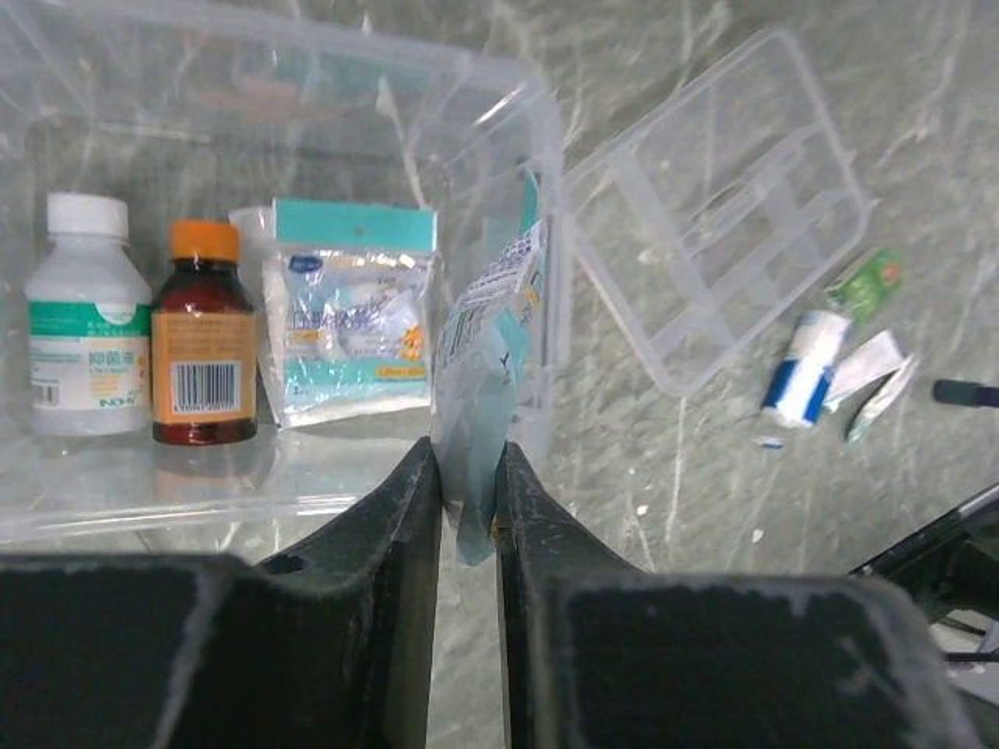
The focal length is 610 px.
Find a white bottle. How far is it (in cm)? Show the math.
Position in the image: (88, 297)
Edge pixels: (88, 195), (88, 434)
Span in the image = 434 − 195 = 239 px
True span ≈ 9.9 cm
Depth = focal length × true span / span in the image = 610 × 9.9 / 239 = 25.3 cm
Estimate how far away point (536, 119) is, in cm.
22.8
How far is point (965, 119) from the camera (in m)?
0.485
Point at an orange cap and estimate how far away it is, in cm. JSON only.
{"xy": [199, 241], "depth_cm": 26.7}
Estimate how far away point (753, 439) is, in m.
0.438
